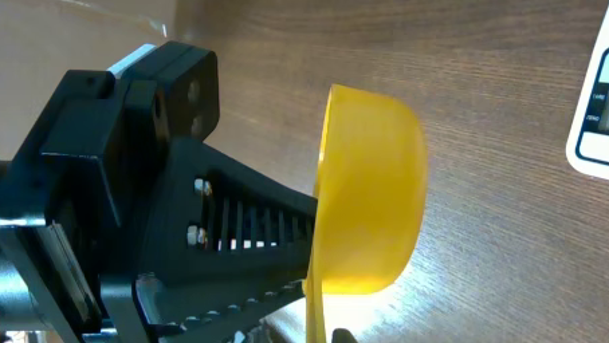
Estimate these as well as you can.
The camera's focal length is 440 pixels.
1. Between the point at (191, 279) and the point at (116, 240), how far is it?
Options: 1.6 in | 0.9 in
0.9 in
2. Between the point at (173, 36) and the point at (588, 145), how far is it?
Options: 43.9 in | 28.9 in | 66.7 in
28.9 in
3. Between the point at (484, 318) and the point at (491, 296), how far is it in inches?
0.6 in.
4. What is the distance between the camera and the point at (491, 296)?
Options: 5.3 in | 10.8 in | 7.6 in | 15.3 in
10.8 in
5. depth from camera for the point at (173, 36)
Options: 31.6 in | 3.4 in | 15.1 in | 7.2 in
31.6 in
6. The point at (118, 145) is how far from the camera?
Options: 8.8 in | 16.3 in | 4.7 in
4.7 in
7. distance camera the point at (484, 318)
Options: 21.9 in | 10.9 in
10.9 in
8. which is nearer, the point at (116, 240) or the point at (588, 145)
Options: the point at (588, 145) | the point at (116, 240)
the point at (116, 240)
